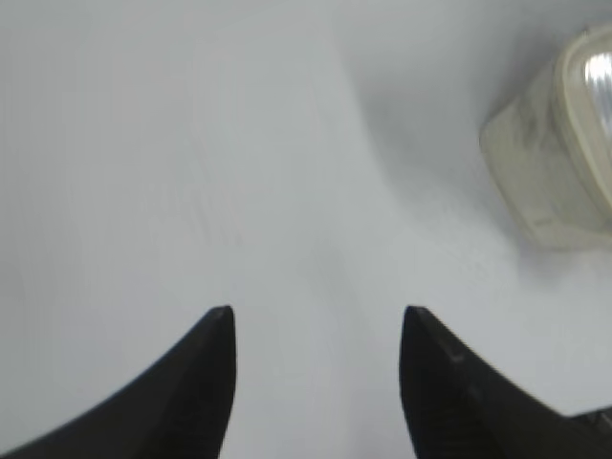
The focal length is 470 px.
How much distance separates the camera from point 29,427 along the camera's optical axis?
39.8cm

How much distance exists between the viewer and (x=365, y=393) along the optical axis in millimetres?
388

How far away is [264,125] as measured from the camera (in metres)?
0.433

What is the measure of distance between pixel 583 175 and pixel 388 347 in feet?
0.652

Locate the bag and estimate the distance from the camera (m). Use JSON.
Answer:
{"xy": [550, 163], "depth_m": 0.307}

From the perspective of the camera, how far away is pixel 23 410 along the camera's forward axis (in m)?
0.401

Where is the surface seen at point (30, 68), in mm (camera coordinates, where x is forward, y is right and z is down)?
(457, -265, -140)

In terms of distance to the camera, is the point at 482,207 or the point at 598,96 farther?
the point at 482,207

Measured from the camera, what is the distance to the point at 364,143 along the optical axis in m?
0.424

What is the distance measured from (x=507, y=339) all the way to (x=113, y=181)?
14.52 inches

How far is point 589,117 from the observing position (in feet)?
0.910

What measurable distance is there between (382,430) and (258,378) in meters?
0.108

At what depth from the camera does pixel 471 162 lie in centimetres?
41.6

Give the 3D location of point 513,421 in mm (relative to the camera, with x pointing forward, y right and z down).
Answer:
(70, 31, 31)

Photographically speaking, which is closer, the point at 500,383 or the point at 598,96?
the point at 500,383

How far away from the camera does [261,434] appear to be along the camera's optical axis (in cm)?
38.7

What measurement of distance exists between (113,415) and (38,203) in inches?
16.59
